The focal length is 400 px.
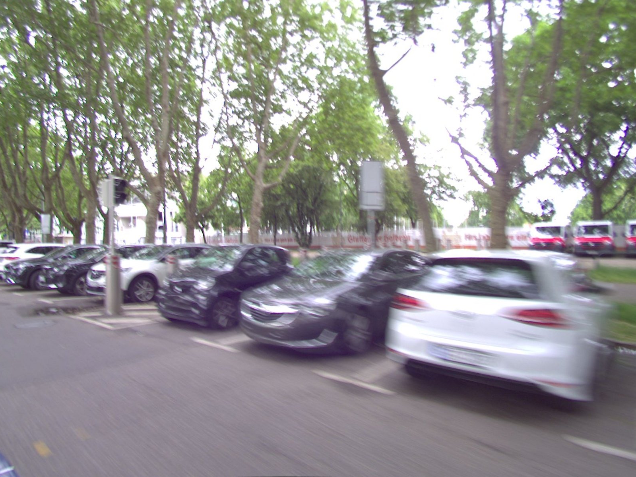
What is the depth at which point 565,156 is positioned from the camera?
38.4m

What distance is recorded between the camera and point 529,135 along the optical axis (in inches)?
618

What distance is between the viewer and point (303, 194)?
49.3 m

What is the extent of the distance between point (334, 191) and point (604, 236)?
35643 mm

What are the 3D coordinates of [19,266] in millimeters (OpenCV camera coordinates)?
(-9894, 890, 12441)

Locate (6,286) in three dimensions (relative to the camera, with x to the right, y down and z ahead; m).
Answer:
(-9.18, 1.39, 11.03)

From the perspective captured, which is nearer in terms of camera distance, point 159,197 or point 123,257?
point 123,257

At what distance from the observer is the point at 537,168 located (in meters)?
15.7

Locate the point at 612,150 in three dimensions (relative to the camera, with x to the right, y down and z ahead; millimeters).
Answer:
(22580, -6564, 32336)

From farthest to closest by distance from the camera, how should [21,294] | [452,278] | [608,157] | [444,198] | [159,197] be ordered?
[444,198], [608,157], [159,197], [21,294], [452,278]

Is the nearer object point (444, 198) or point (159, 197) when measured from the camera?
point (159, 197)

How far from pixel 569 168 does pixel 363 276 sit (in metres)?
41.6

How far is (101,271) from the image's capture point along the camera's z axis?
380 inches

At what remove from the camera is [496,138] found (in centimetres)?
1509

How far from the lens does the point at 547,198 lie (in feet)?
126

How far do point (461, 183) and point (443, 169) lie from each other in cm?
502

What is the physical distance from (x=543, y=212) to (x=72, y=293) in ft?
129

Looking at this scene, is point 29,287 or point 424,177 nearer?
point 424,177

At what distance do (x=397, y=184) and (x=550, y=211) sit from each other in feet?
46.2

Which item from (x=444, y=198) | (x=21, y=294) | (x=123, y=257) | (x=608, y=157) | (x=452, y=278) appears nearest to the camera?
(x=452, y=278)

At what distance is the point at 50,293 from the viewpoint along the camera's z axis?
9721mm

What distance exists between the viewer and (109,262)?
9.72 metres

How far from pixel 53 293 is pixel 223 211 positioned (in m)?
45.7
